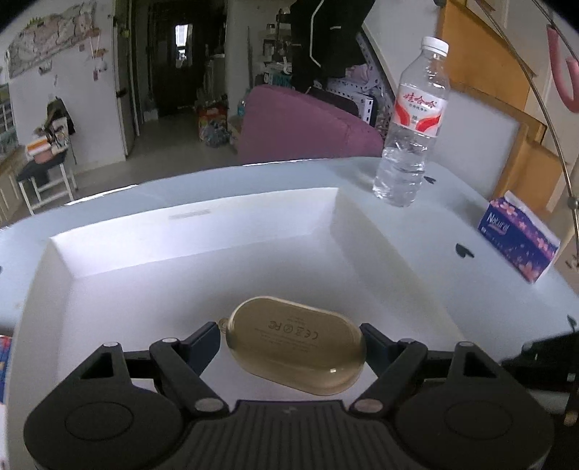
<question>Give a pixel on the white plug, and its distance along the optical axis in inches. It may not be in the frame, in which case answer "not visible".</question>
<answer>not visible</answer>
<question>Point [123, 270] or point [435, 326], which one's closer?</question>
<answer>I'd say point [435, 326].</answer>
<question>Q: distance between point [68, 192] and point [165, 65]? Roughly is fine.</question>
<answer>Around 103 in.</answer>
